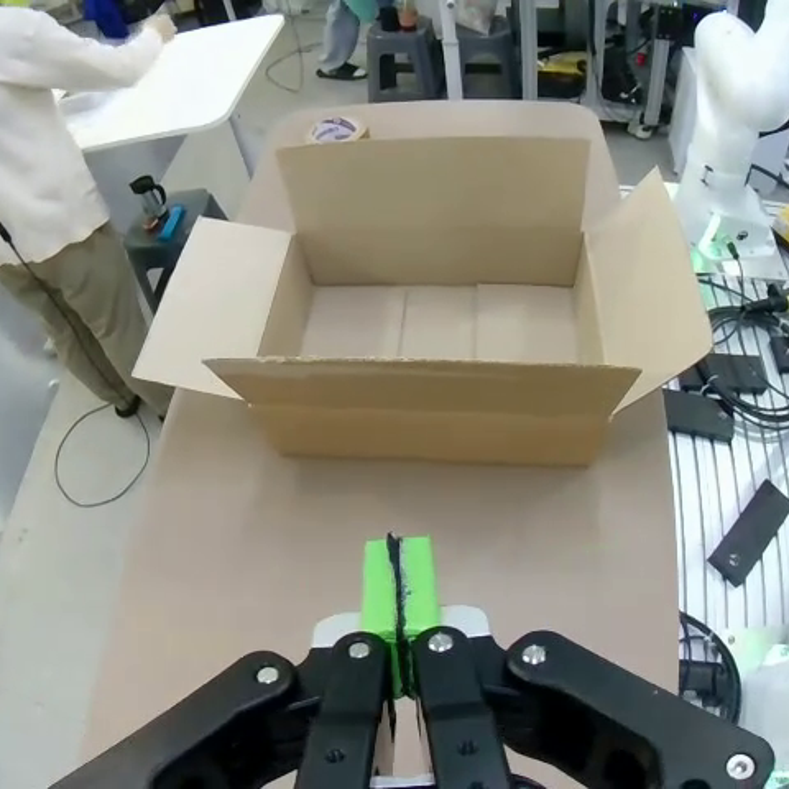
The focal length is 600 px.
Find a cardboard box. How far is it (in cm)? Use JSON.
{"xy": [441, 313], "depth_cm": 73.0}
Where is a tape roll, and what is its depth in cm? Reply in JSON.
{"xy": [339, 124], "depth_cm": 95.1}
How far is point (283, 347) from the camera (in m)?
0.68
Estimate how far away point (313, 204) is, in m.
0.67
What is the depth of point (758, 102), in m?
0.60
